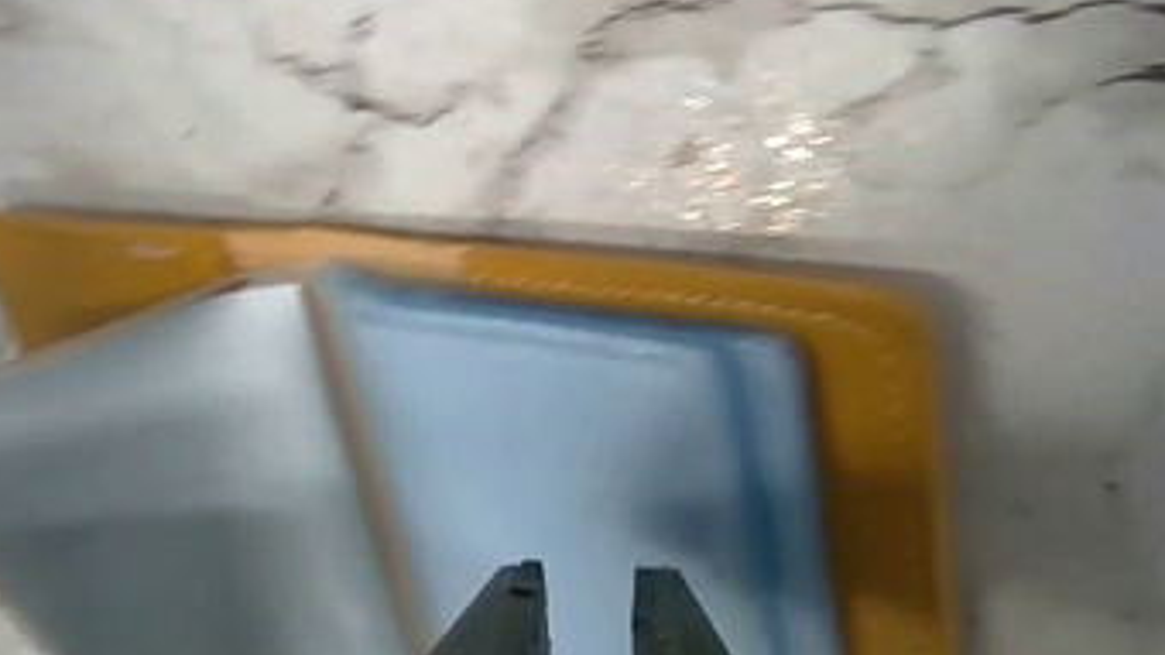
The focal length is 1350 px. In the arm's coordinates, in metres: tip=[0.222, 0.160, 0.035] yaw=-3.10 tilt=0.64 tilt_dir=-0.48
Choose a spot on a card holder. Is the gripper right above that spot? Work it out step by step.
Card holder: pixel (597, 447)
Going straight down, the gripper lands at: (656, 536)
Error right in the image ≈ -0.008 m
Error up in the image ≈ 0.011 m
Image right, in the arm's axes = (cos(yaw), sin(yaw)) = (cos(-3.10), sin(-3.10)) = (-0.999, -0.042)
Image up, in the arm's axes = (-sin(yaw), cos(yaw)) = (0.042, -0.999)
Move = error right · image right + error up · image up = -0.008 · (-0.999, -0.042) + 0.011 · (0.042, -0.999) = (0.008, -0.011) m
Goal = tip + move = (0.222, 0.160) + (0.008, -0.011) = (0.230, 0.149) m
Length of the move = √(0.008² + (-0.011)²) = 0.014 m
Lined up (within 0.02 m)? 0.014 < 0.02, so yes
